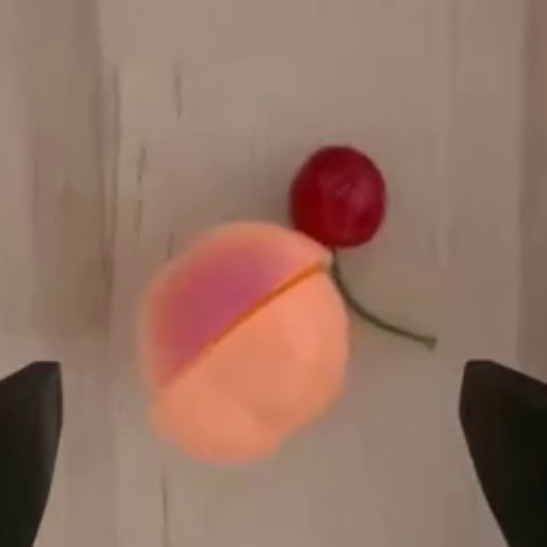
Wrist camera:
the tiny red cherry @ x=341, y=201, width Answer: 0.9 inches
